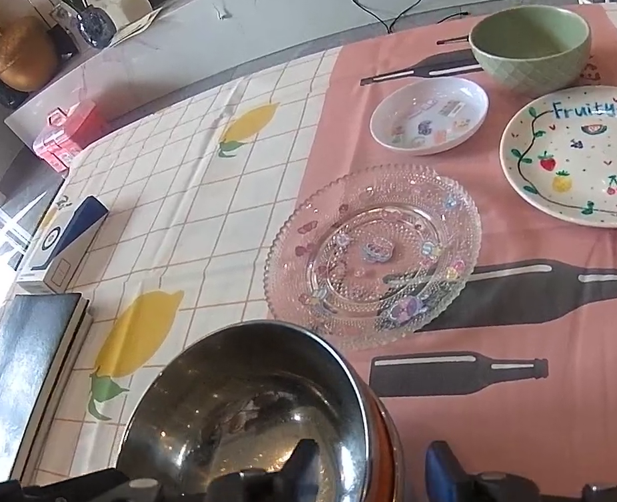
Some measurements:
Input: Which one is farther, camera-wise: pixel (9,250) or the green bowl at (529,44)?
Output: pixel (9,250)
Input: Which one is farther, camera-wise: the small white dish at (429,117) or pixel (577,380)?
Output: the small white dish at (429,117)
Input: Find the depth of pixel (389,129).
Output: 40 centimetres
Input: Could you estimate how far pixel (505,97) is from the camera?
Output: 37 centimetres
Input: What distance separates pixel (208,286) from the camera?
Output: 39 centimetres
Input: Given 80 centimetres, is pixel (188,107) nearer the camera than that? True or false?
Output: true
